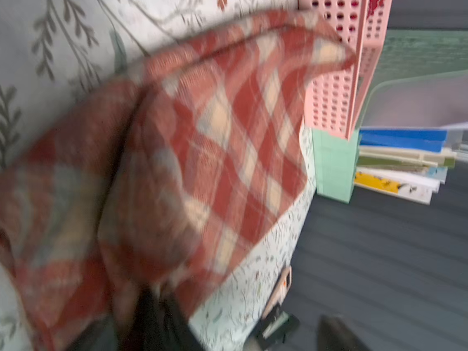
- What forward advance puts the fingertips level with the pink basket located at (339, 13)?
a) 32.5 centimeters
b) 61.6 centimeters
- a)
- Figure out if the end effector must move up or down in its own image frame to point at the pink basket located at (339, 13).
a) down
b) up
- b)
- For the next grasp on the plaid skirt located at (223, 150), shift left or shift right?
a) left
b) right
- b)
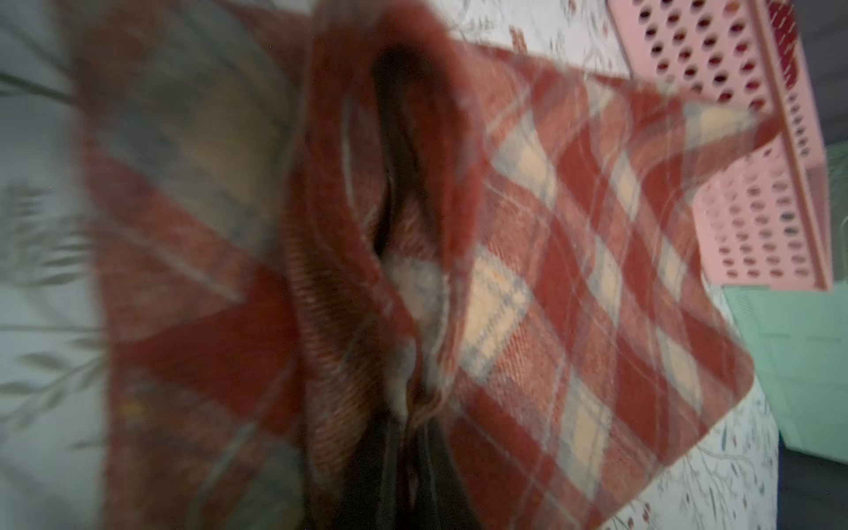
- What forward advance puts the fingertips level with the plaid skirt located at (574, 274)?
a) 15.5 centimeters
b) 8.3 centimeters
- b)
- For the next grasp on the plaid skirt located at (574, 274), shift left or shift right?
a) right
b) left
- a)
